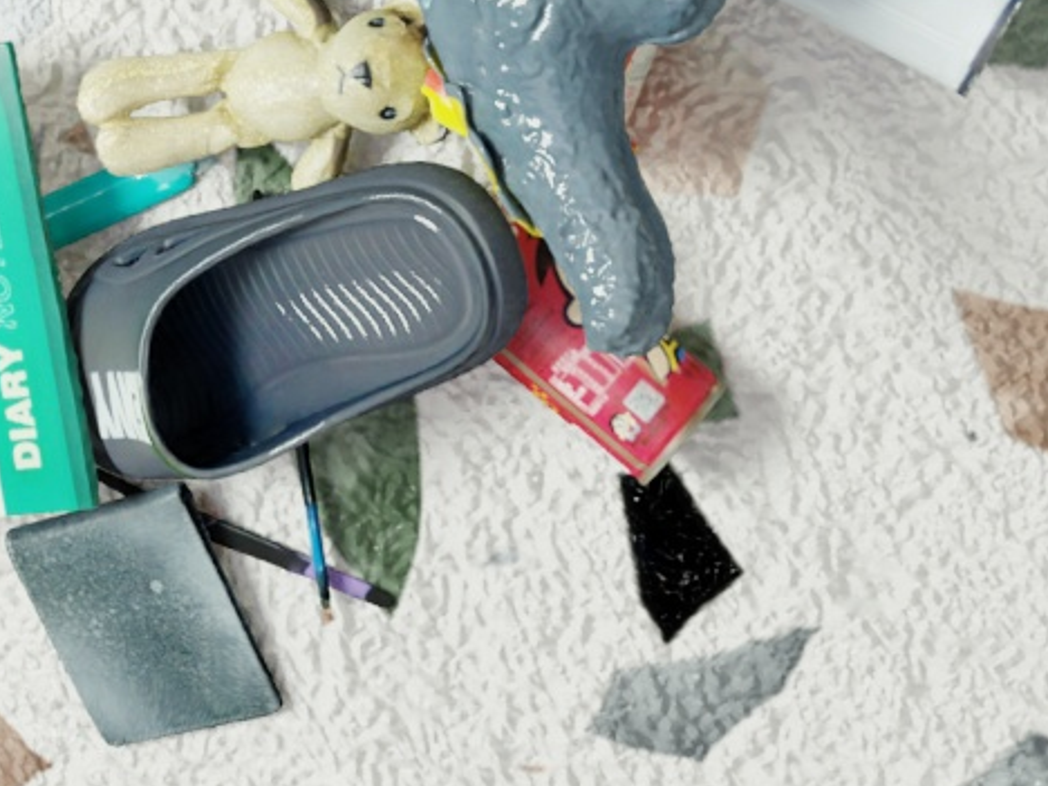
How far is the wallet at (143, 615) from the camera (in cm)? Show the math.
Opposite edges: (89, 510), (192, 732)
Physical span ≈ 11.2 cm
Span in the image = √((192 - 89)² + (732 - 510)²) = 245 px
Focal length ≈ 2050 px
Distance = focal length × physical span / span in the image = 2050 × 11.2 / 245 = 93.7 cm
